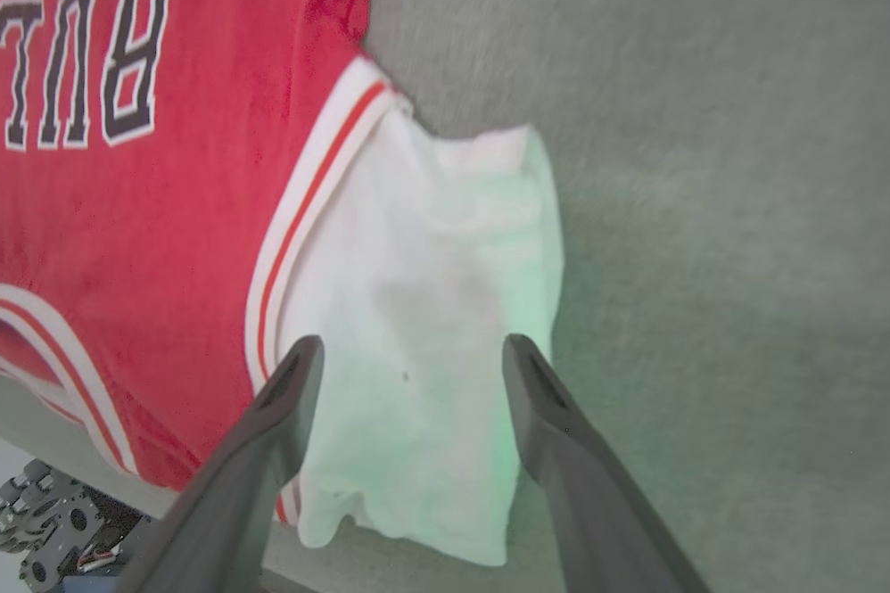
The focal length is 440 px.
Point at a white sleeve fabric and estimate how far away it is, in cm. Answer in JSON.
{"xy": [431, 259], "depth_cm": 13.5}
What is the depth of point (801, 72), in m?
0.111
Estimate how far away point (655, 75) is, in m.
0.121
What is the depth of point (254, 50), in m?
0.149
